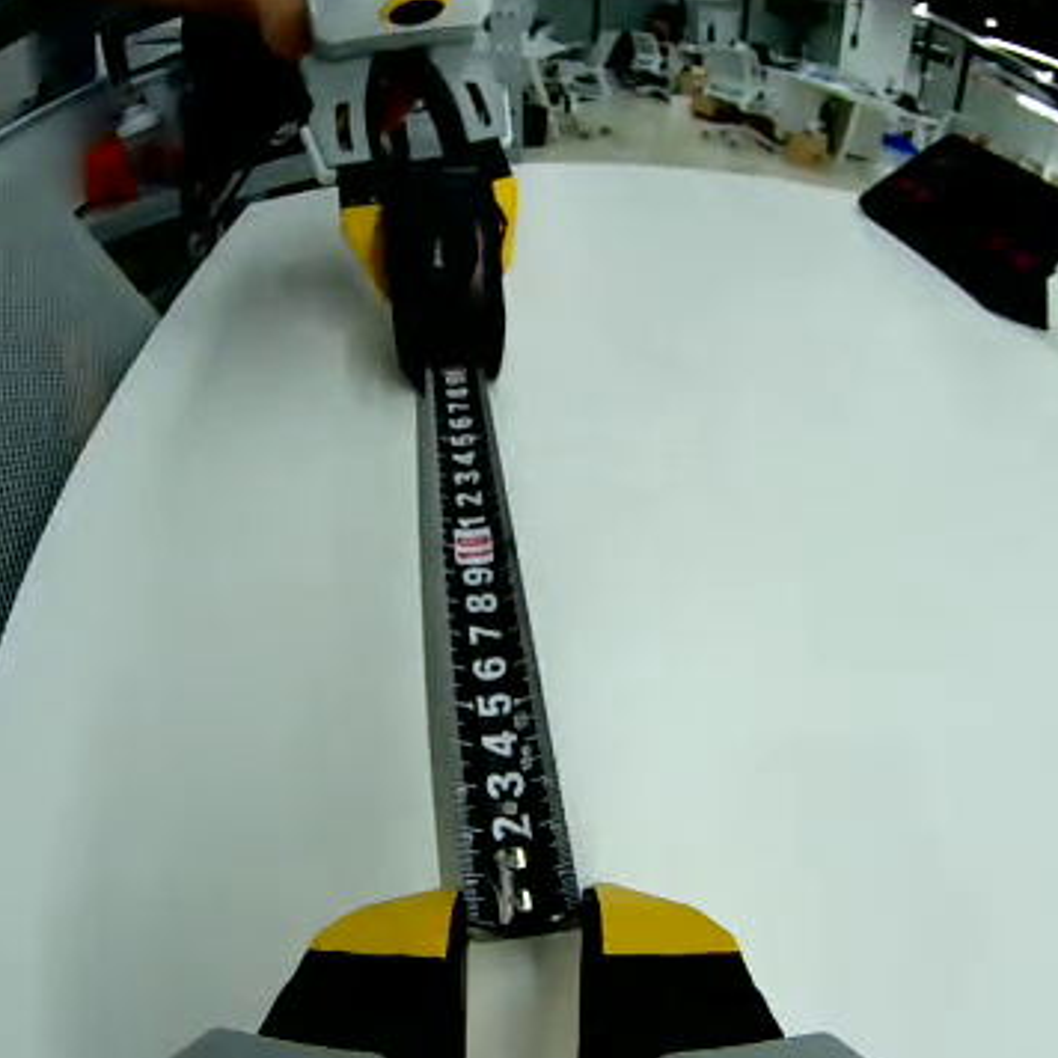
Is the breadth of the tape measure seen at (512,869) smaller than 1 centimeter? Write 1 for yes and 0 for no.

0

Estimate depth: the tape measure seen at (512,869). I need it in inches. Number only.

4.7

